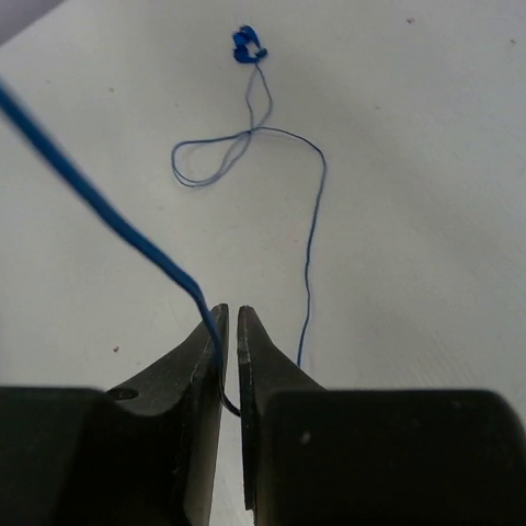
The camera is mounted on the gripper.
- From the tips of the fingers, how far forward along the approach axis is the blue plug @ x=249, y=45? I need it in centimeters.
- Close to 38.6 cm.
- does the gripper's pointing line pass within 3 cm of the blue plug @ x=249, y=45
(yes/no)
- no
